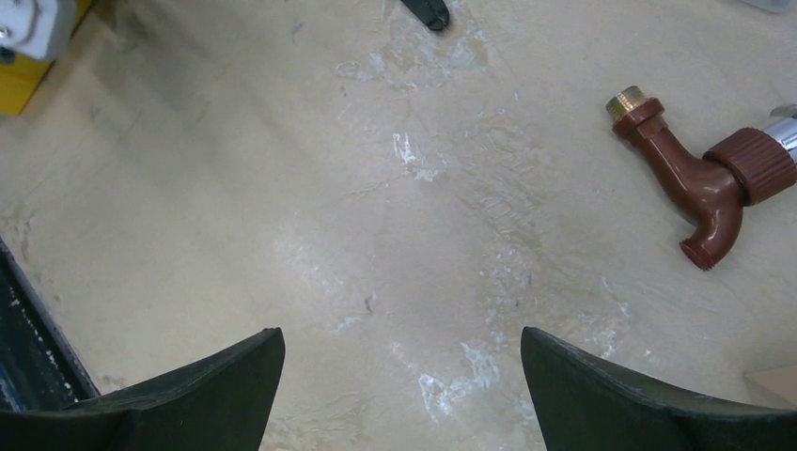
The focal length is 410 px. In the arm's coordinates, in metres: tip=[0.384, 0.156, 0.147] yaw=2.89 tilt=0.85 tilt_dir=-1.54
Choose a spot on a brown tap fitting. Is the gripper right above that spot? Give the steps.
Brown tap fitting: at (745, 169)
Going straight down, the gripper lands at: (461, 297)
Offset right in the image ≈ 0.150 m
Offset up in the image ≈ 0.070 m
Image right, in the arm's axes = (cos(yaw), sin(yaw)) = (cos(2.89), sin(2.89)) = (-0.969, 0.249)
Image up, in the arm's axes = (-sin(yaw), cos(yaw)) = (-0.249, -0.969)
Move = offset right · image right + offset up · image up = 0.150 · (-0.969, 0.249) + 0.070 · (-0.249, -0.969) = (-0.163, -0.030) m
Target = tip + move = (0.384, 0.156) + (-0.163, -0.030) = (0.221, 0.126) m
Length of the move = √((-0.163)² + (-0.030)²) = 0.166 m
Lined up (within 0.02 m)? 0.166 ≥ 0.02, so no
